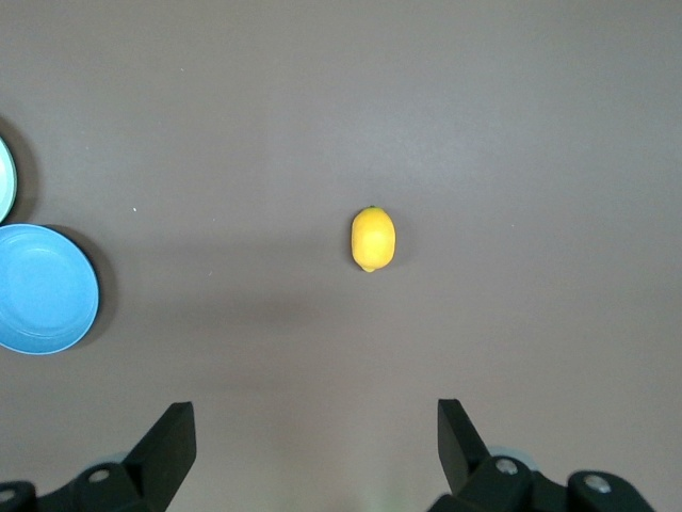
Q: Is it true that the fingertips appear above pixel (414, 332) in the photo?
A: no
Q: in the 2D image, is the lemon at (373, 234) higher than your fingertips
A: yes
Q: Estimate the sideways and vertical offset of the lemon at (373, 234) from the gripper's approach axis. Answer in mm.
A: right: 54 / up: 46
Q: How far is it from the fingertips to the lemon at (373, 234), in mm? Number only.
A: 400
